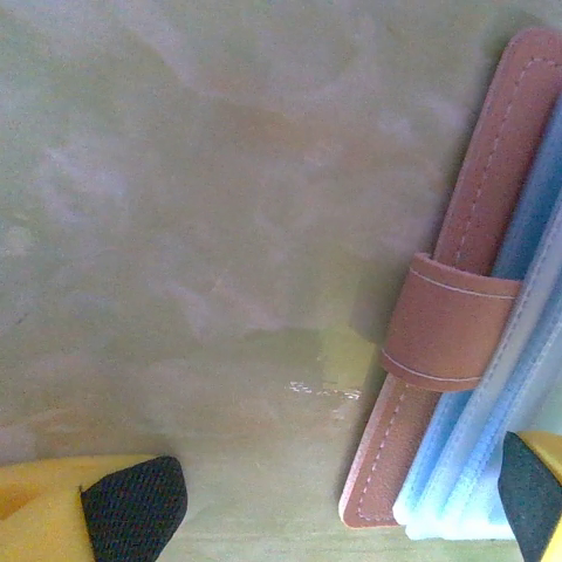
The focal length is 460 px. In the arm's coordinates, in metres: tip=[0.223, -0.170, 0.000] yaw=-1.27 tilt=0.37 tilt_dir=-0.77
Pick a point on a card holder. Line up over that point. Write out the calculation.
Card holder: at (540, 63)
Where the gripper would land: (328, 424)
Error right in the picture ≈ 0.034 m
Error up in the picture ≈ 0.069 m
Picture right, in the arm's axes = (cos(yaw), sin(yaw)) = (cos(-1.27), sin(-1.27)) = (0.296, -0.955)
Picture up, in the arm's axes = (-sin(yaw), cos(yaw)) = (0.955, 0.296)
Move = error right × picture right + error up × picture up = 0.034 × (0.296, -0.955) + 0.069 × (0.955, 0.296) = (0.076, -0.012) m
Goal = tip + move = (0.223, -0.170) + (0.076, -0.012) = (0.299, -0.182) m
Distance to move = √(0.076² + (-0.012)²) = 0.077 m
Already lined up (within 0.02 m)? 0.077 ≥ 0.02, so no
